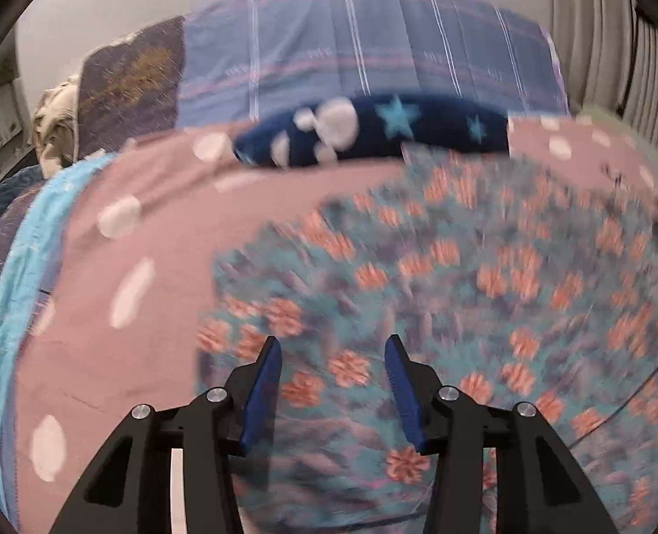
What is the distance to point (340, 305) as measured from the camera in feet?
0.482

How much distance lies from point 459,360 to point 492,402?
0.029 metres

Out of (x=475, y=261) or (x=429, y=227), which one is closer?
(x=475, y=261)

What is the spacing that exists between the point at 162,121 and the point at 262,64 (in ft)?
1.095

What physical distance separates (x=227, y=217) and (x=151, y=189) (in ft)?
0.697

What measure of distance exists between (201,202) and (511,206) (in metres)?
0.304

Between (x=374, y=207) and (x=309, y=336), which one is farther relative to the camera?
(x=374, y=207)

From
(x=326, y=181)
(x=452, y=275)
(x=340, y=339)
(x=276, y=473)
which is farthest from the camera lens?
(x=326, y=181)

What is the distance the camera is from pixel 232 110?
2.021 ft

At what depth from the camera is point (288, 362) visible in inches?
4.96

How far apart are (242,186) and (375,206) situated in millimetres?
147

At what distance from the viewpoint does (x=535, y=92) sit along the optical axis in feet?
2.099

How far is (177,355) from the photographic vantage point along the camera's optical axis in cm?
14.1

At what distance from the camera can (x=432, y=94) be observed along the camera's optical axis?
266 millimetres

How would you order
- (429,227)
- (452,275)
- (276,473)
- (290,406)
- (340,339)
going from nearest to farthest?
1. (276,473)
2. (290,406)
3. (340,339)
4. (452,275)
5. (429,227)

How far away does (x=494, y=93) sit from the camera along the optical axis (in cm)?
64.1

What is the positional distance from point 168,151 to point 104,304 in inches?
11.72

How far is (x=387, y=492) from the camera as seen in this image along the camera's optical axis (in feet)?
0.262

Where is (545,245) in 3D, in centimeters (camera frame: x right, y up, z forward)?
(16.9, 1.8, 16.3)

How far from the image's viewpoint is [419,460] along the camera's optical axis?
0.283ft

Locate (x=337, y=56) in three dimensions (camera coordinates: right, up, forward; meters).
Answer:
(0.020, 0.603, 0.605)

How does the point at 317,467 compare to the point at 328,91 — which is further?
the point at 328,91

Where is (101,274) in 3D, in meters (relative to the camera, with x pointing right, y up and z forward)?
(-0.262, -0.007, 0.231)
